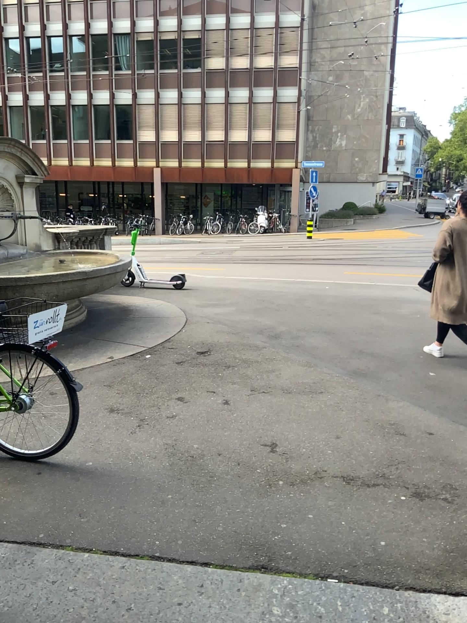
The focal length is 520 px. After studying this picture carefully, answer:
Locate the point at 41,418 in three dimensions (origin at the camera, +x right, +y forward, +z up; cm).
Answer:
(-132, 356, -79)

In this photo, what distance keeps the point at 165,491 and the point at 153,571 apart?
0.62 metres

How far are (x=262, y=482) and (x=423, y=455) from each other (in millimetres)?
1072

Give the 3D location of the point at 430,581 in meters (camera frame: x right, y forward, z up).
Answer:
(0.81, 2.10, -1.13)

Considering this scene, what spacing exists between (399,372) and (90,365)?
284cm

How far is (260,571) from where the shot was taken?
2131 mm

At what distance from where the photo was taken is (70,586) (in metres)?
2.05

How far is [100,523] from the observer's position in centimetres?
245

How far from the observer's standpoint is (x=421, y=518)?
254 centimetres

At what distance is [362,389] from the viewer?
14.2ft

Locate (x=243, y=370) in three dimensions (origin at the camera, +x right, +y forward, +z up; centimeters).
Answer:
(10, 479, -61)

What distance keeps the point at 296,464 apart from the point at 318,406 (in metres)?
0.97

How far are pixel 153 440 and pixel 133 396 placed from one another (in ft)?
2.60

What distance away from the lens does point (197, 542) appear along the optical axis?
2316mm

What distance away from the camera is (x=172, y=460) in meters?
3.08

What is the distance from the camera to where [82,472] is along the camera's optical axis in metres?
2.91

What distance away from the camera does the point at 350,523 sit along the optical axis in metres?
2.49
